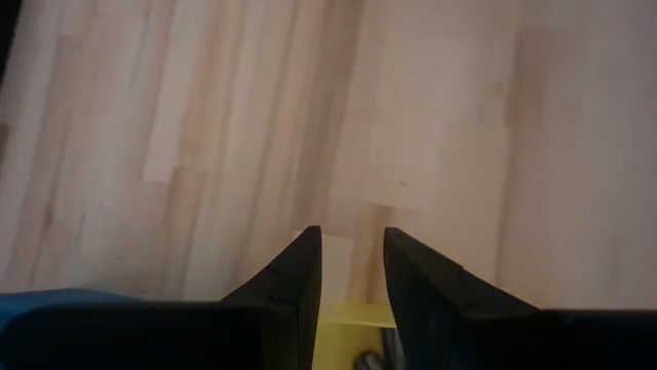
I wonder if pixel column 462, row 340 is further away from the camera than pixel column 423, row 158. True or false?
False.
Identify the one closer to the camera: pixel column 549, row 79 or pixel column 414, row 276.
Pixel column 414, row 276.
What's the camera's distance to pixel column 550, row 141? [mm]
222 mm.
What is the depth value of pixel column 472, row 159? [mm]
225 mm.
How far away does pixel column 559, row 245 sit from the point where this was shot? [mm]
215 mm.
